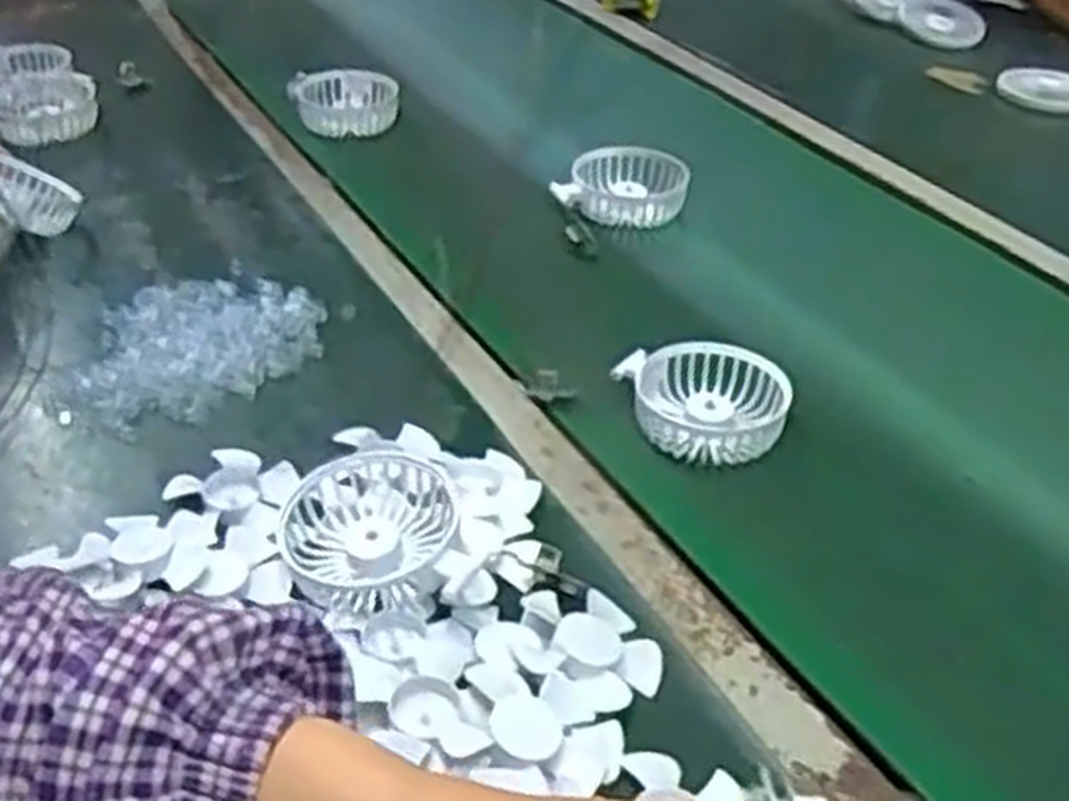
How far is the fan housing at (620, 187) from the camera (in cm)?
97.3
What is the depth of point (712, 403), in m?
0.71
